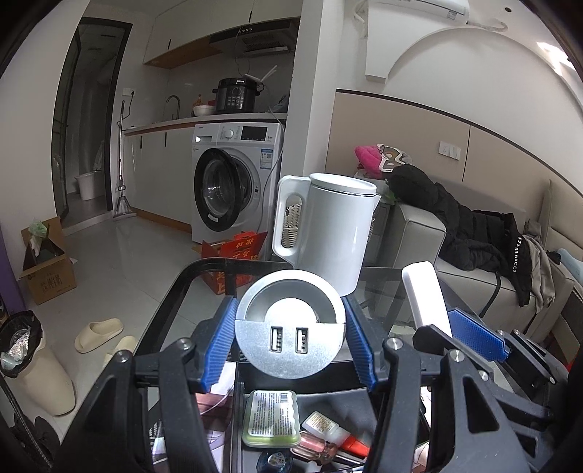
Find which of the spot at pixel 142,265 and the round USB hub @ 290,337 lies farther from the camera. The spot at pixel 142,265
The spot at pixel 123,167 — depth, in centimeters? Roughly is fine. 172 centimeters
Find the depth of the spot at pixel 334,101. In centimeters, please. Roughly is fine. 135 centimeters
Tell me by how much the spot at pixel 199,206 is farther from the camera than the spot at pixel 118,278. In centimeters, please. Roughly is fine. 31 centimeters
Does the spot at pixel 199,124 appear closer to the camera than the spot at pixel 265,270 in this picture? Yes or no? No
Please estimate how far the spot at pixel 123,167 lies from the spot at pixel 142,265. In centimeters, please. Roughly is fine. 133 centimeters
how far the spot at pixel 199,124 from the round USB hub @ 290,337
In centimeters, please. Roughly is fine. 145 centimeters
